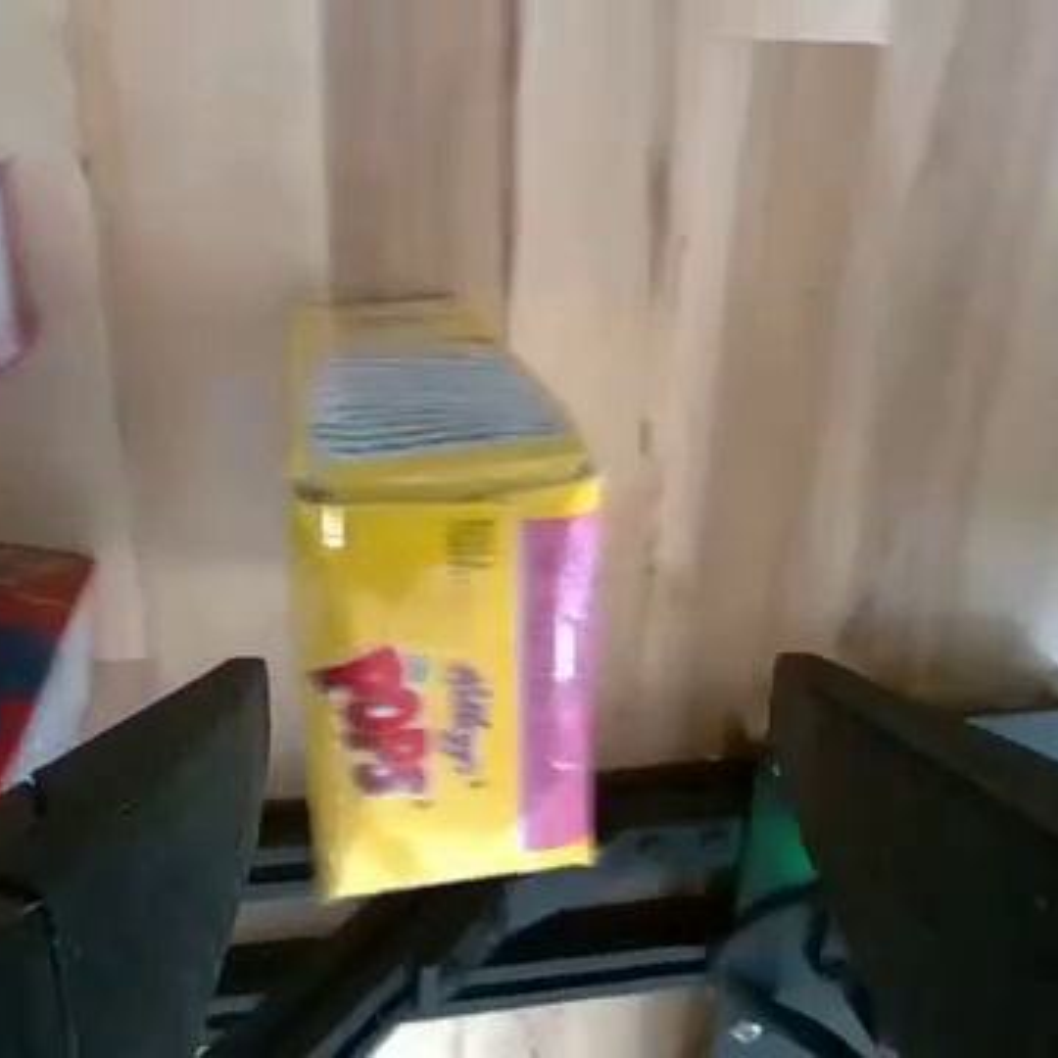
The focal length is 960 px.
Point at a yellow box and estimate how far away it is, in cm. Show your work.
Location: (430, 589)
Endpoints: (292, 596), (595, 596)
Span in the image = 595 − 292 = 303 px
Real span ≈ 4.0 cm
Depth = focal length × real span ÷ span in the image = 960 × 4.0 ÷ 303 = 12.7 cm
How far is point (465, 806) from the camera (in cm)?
13.7
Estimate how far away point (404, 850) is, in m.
0.138
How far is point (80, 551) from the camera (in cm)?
24.2
